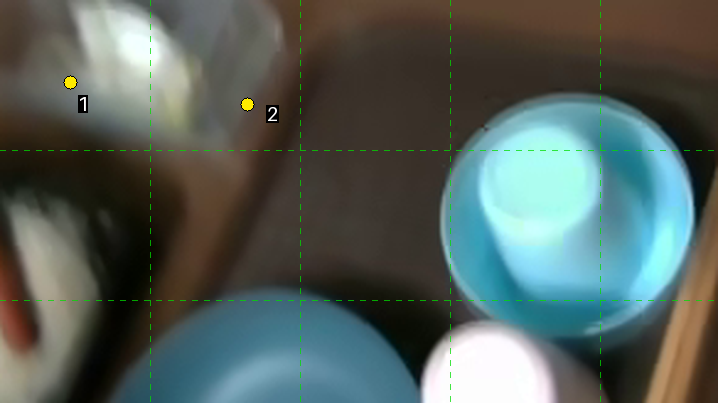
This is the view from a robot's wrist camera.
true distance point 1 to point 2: 149 millimeters
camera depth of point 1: 597 millimeters
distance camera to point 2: 553 millimeters
